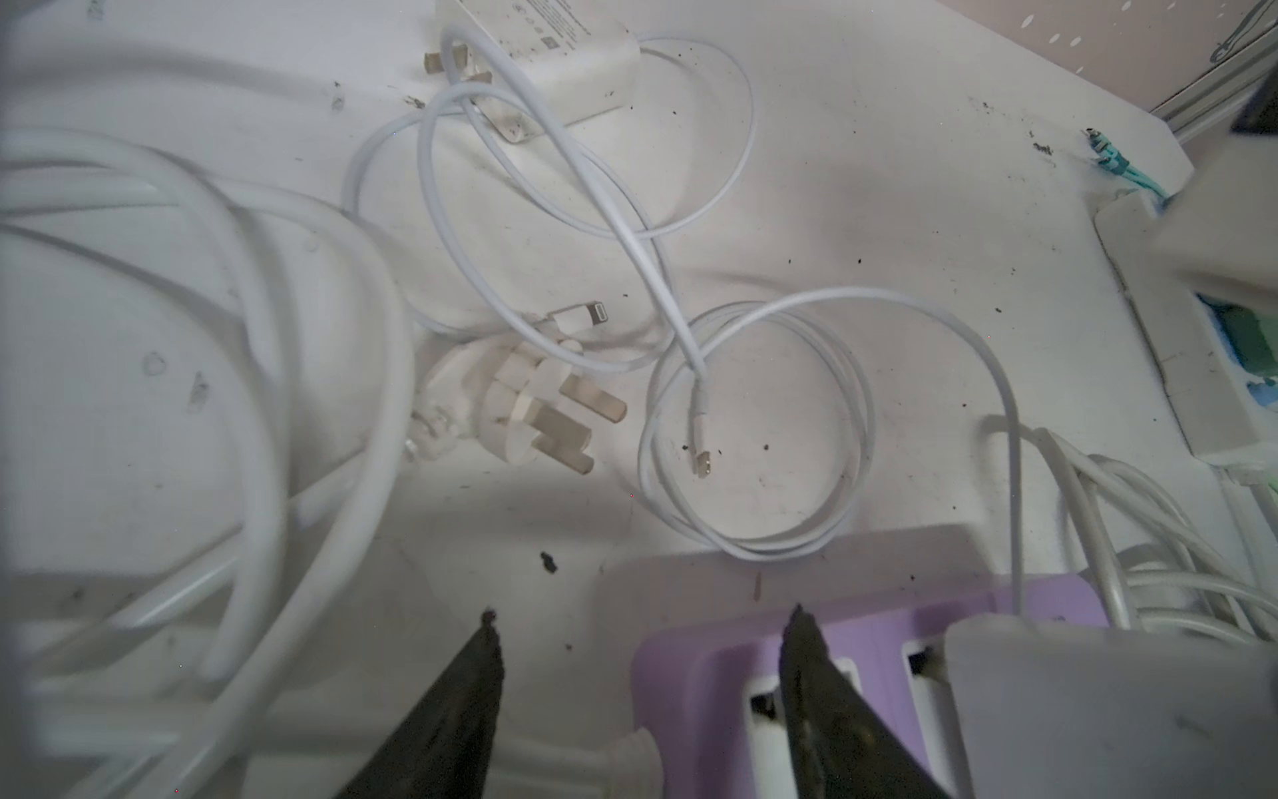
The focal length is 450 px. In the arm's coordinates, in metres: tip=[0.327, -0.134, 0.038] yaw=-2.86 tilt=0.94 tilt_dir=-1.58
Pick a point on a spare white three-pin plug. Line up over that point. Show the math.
Spare white three-pin plug: pixel (526, 408)
Where the gripper would land: (591, 640)
Gap right in the picture ≈ -0.026 m
Gap up in the picture ≈ 0.047 m
Picture right, in the arm's axes = (cos(yaw), sin(yaw)) = (cos(-2.86), sin(-2.86)) = (-0.961, -0.278)
Picture up, in the arm's axes = (-sin(yaw), cos(yaw)) = (0.278, -0.961)
Move = gap right * picture right + gap up * picture up = -0.026 * (-0.961, -0.278) + 0.047 * (0.278, -0.961) = (0.038, -0.038) m
Goal = tip + move = (0.327, -0.134) + (0.038, -0.038) = (0.365, -0.172) m
Length of the move = sqrt(0.038^2 + (-0.038)^2) = 0.054 m
Lined up already (within 0.02 m)? 0.054 >= 0.02, so no
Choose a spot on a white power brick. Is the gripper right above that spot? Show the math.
White power brick: pixel (553, 55)
Where the gripper would land: (591, 640)
Gap right in the picture ≈ -0.028 m
Gap up in the picture ≈ 0.165 m
Picture right, in the arm's axes = (cos(yaw), sin(yaw)) = (cos(-2.86), sin(-2.86)) = (-0.961, -0.278)
Picture up, in the arm's axes = (-sin(yaw), cos(yaw)) = (0.278, -0.961)
Move = gap right * picture right + gap up * picture up = -0.028 * (-0.961, -0.278) + 0.165 * (0.278, -0.961) = (0.073, -0.151) m
Goal = tip + move = (0.327, -0.134) + (0.073, -0.151) = (0.400, -0.285) m
Length of the move = sqrt(0.073^2 + (-0.151)^2) = 0.168 m
Lined up (within 0.02 m)? 0.168 >= 0.02, so no
